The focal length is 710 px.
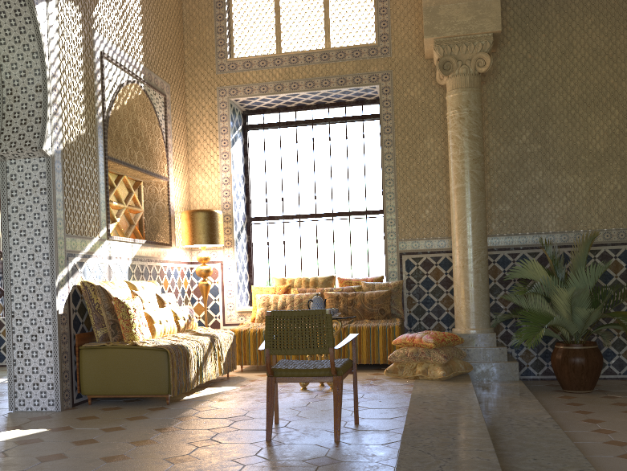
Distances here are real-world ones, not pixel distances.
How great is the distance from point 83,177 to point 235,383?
3.66 meters

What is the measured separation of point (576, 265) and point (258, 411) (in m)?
5.75

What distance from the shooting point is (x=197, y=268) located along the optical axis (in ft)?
41.1

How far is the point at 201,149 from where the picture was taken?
13567 millimetres

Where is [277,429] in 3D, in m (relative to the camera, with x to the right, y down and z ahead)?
(-0.36, 1.93, 6.97)

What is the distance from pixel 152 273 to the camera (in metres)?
11.5

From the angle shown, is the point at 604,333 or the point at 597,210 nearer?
the point at 604,333

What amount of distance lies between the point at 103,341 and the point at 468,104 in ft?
22.6

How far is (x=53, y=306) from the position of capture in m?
8.48

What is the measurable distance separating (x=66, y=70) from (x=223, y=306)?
5569 millimetres

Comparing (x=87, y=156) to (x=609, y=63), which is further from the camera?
(x=609, y=63)

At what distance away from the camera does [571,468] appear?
5924mm

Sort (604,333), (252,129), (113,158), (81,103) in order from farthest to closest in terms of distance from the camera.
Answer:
1. (252,129)
2. (604,333)
3. (113,158)
4. (81,103)

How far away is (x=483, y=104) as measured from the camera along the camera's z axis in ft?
41.8

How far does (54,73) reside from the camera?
889cm

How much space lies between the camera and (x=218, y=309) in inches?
525

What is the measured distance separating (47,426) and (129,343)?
155 centimetres

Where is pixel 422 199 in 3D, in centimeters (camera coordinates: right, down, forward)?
(194, -63, 1280)

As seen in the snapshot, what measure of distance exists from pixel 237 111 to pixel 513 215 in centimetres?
559

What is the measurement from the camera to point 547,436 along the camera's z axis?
7.12 m

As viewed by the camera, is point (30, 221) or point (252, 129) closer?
point (30, 221)

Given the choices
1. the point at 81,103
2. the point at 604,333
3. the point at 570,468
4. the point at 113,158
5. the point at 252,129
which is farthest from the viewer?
the point at 252,129

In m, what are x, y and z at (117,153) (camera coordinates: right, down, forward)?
(-2.89, -1.21, 10.51)
